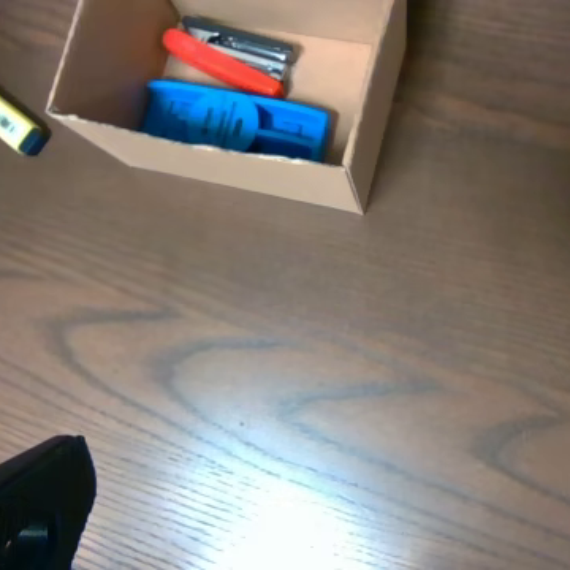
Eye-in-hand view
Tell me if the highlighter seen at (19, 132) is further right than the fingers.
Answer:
No.
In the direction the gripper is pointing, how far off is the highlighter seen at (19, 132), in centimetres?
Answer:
34.6 centimetres.
